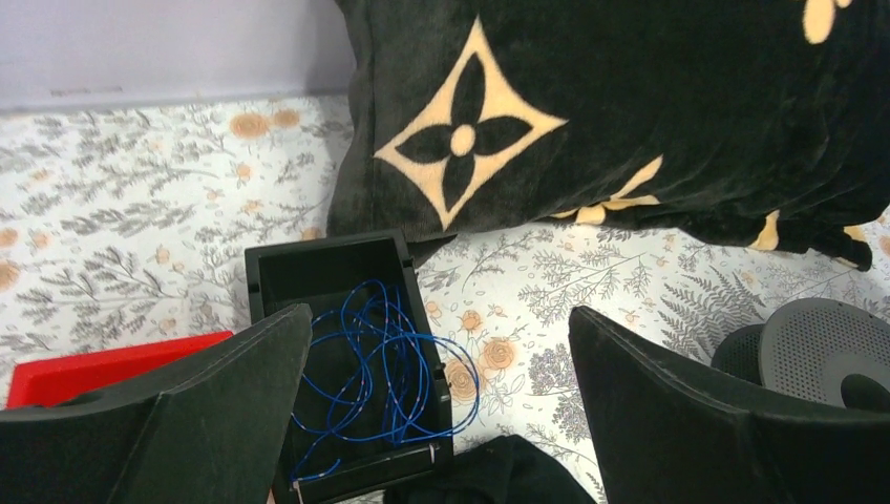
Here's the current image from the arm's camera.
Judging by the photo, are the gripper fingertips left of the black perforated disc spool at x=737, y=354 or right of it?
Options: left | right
left
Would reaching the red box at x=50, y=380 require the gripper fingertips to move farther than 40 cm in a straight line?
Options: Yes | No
No
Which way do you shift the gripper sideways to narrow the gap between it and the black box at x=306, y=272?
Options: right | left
left
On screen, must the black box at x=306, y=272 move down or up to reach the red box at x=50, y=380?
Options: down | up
down
